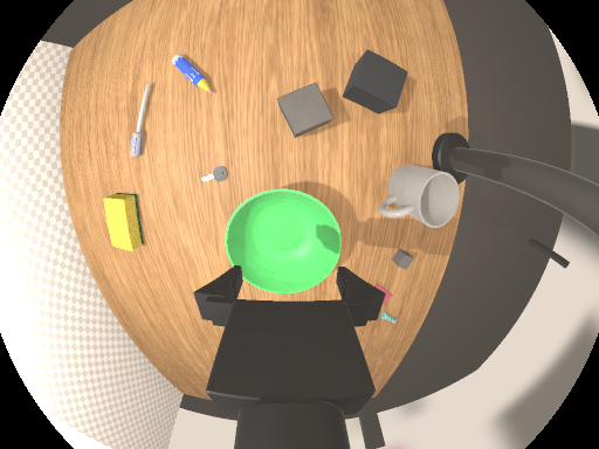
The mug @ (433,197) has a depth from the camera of 0.255 m.
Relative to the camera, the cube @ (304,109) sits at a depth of 0.195 m.
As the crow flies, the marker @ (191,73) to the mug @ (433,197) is 0.401 m.
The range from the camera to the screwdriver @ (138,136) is 0.216 m.
